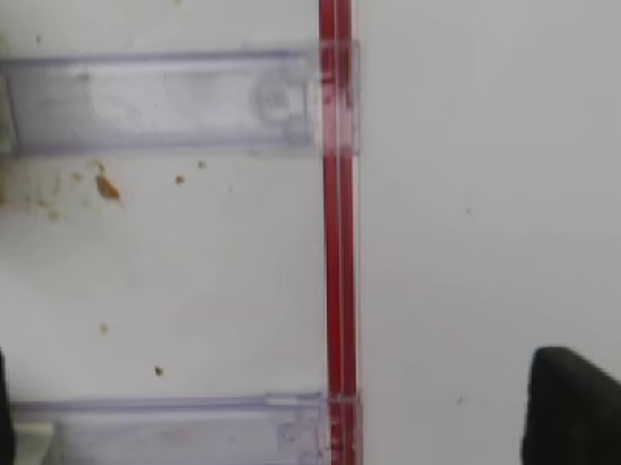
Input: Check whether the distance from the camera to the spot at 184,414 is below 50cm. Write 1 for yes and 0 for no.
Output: 1
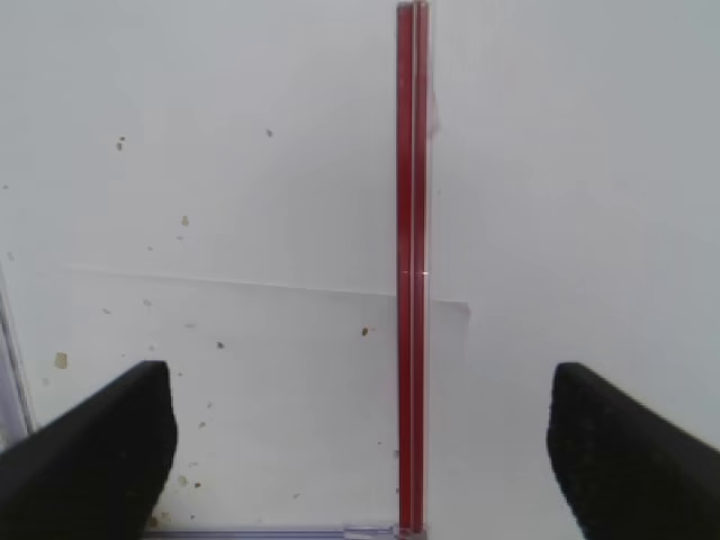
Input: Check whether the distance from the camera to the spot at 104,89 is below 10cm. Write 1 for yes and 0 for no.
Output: 0
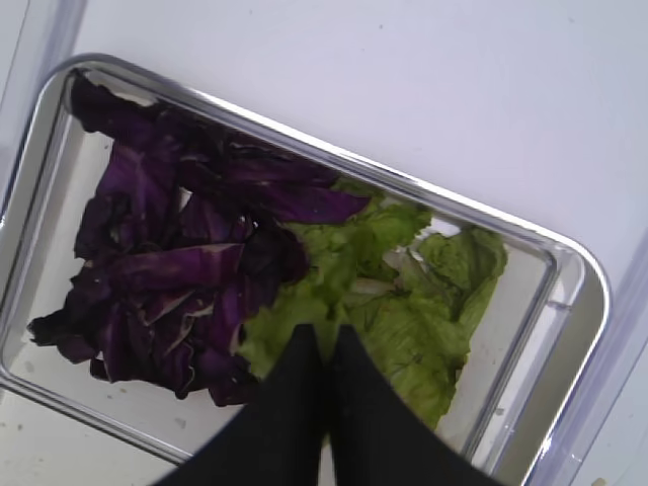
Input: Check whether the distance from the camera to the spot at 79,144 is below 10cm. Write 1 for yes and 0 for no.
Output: 0
